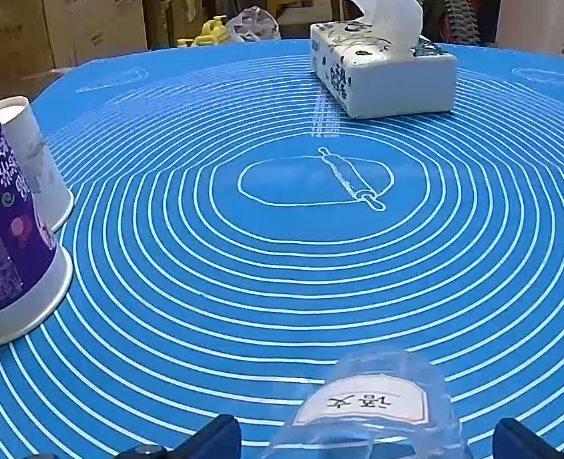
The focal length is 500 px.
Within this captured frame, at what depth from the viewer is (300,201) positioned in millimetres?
295

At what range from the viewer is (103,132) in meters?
0.41

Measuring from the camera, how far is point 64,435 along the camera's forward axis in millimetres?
178

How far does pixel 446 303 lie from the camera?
0.715 feet

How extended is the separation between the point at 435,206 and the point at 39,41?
98.4 cm

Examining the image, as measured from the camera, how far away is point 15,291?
21.8cm

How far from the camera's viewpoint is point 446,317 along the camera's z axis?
0.694 ft

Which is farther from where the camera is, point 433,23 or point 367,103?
point 433,23

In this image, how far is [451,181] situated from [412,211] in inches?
1.79

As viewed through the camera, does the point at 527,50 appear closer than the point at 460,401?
No

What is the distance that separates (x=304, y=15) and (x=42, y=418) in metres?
2.57

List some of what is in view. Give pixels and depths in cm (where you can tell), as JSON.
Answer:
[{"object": "tissue box", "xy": [383, 70], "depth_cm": 35.9}, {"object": "blue mat", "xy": [503, 284], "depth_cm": 22.4}, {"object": "clear plastic cup", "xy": [376, 457]}]

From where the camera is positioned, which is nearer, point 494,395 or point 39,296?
point 494,395

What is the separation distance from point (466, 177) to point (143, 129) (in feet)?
0.86

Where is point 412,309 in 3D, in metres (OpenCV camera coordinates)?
(0.059, 0.035, 0.217)

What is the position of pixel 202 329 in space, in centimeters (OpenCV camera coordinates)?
(-3.6, 4.4, 21.9)

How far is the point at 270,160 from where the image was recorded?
33.6 cm

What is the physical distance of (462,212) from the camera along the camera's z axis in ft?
0.90
